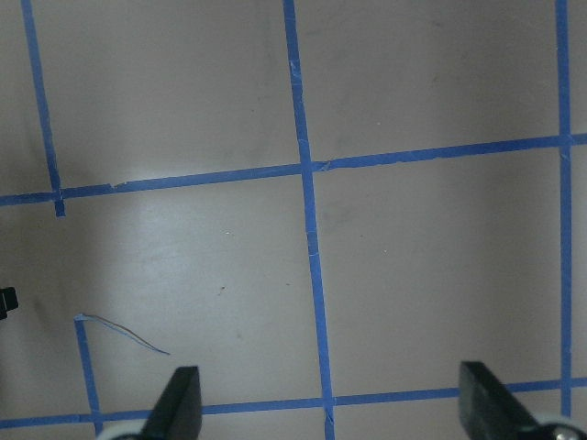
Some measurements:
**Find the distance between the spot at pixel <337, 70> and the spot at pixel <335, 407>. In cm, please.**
Close to 33.5 cm.

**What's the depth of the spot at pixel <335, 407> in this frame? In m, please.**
The depth is 0.440 m.

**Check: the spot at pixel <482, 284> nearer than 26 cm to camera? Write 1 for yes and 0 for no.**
0

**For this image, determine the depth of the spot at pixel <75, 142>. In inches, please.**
I'd estimate 16.1 in.

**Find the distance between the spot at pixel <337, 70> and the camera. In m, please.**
Roughly 0.390 m.

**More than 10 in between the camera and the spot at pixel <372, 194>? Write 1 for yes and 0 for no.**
1

